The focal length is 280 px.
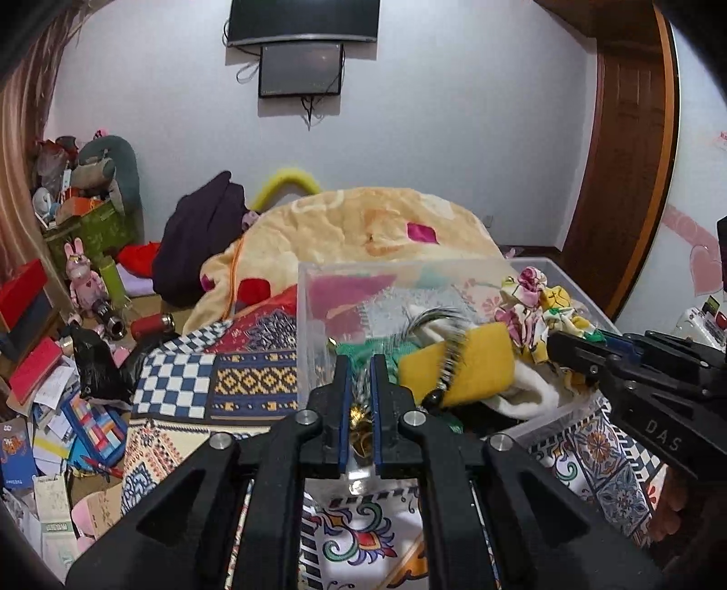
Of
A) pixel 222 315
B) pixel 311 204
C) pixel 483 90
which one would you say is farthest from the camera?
pixel 483 90

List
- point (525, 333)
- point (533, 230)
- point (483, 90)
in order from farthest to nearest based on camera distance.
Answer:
point (533, 230) → point (483, 90) → point (525, 333)

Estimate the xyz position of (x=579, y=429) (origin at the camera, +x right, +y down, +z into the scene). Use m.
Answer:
(0.189, 0.120, 0.168)

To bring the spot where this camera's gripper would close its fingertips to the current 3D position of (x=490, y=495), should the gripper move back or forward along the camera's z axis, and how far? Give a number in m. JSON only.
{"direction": "back", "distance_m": 0.077}

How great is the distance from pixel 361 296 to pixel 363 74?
4.561 feet

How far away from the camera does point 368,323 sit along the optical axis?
0.793ft

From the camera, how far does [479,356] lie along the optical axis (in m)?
0.132

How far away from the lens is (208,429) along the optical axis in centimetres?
17.0

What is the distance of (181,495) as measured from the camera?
1.70 inches

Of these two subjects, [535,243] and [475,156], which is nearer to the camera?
[475,156]

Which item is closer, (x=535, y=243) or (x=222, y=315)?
(x=222, y=315)

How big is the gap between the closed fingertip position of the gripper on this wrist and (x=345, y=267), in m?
0.104

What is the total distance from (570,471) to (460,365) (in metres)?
0.153

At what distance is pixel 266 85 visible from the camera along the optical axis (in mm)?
972

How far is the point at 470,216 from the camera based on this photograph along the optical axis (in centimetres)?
82.0

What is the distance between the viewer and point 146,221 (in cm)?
123.7

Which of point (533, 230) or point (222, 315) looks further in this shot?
point (533, 230)

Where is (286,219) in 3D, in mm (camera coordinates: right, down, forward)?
(-206, -196, 707)

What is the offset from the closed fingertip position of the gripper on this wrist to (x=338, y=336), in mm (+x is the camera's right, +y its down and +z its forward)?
(-22, 3, 113)

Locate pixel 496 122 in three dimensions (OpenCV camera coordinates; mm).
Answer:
(807, -1043, 1330)

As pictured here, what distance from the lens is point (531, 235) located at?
189.9 cm

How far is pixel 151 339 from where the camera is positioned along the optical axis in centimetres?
50.8

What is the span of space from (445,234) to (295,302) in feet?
1.614

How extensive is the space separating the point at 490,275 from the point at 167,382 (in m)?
0.315

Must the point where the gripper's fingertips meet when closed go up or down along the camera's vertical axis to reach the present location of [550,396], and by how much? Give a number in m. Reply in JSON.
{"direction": "down", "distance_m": 0.023}

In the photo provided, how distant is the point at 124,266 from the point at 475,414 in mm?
1096

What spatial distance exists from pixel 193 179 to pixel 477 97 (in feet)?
5.415
